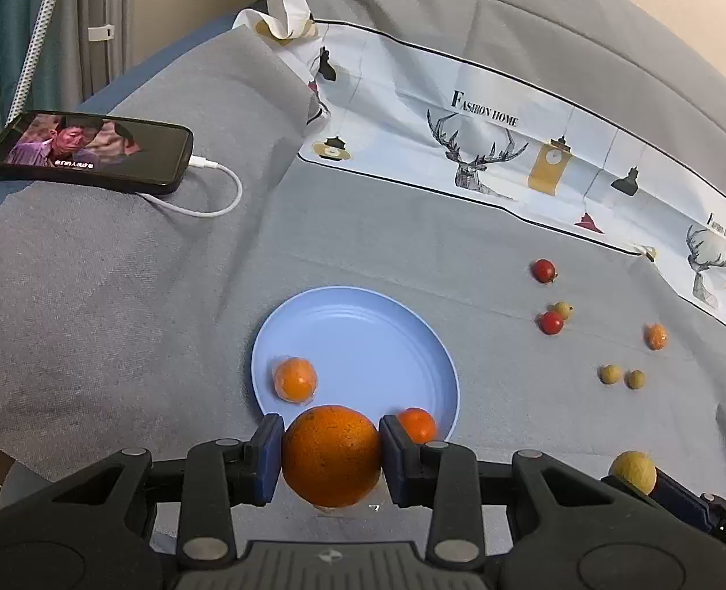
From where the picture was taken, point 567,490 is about 8.0 cm away.
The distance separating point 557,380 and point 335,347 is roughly 27.7 cm.
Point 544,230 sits 65.4 cm from the camera.
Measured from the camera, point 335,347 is 40.3 cm away.
